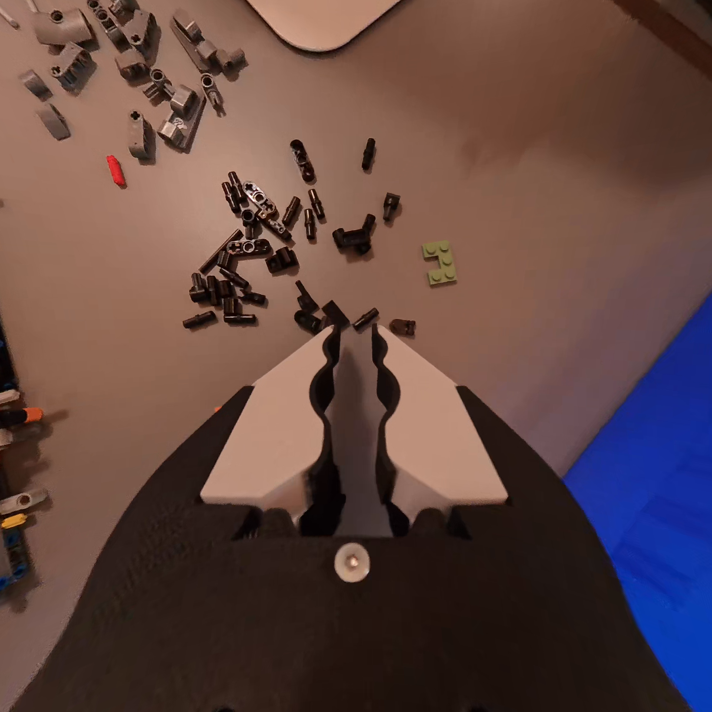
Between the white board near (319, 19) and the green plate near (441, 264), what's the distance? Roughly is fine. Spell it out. one hundred sixty-two millimetres
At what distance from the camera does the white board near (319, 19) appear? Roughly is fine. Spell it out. one hundred seventy-six millimetres
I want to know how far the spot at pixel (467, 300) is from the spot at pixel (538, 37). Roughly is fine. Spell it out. one hundred seventy-six millimetres
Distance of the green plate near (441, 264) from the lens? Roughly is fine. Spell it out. one hundred seventy-four millimetres
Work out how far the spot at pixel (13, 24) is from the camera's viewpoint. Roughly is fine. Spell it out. one hundred sixty-five millimetres
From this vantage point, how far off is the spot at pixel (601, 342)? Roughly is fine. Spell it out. one hundred eighty millimetres
